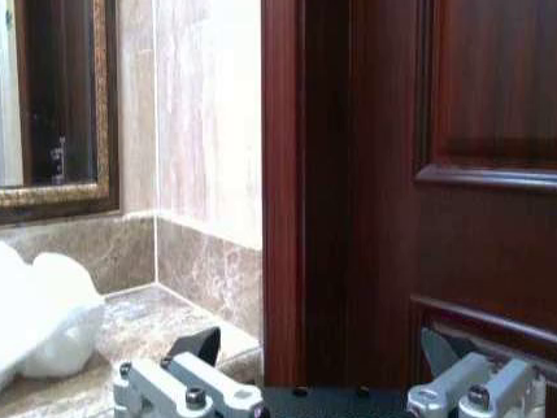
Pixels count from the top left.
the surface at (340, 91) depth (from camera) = 659mm.
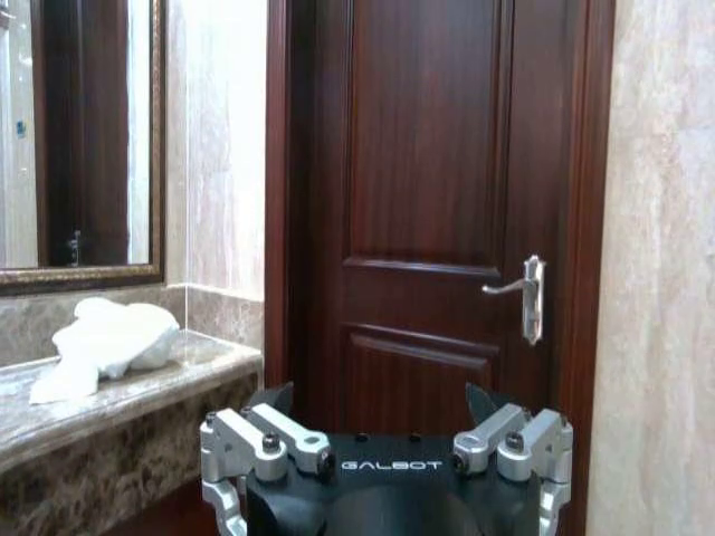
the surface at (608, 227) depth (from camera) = 673mm.
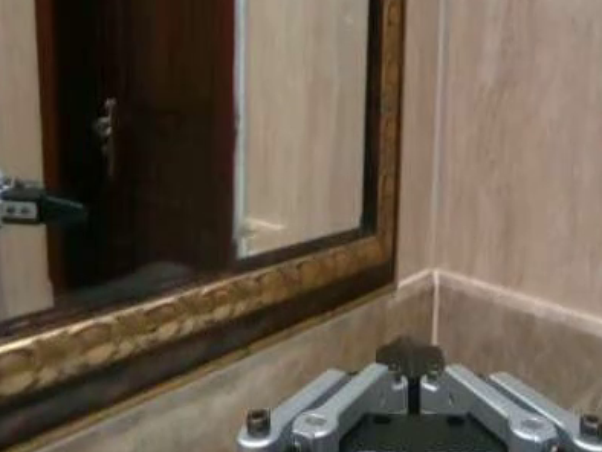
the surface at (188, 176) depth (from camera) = 1119mm.
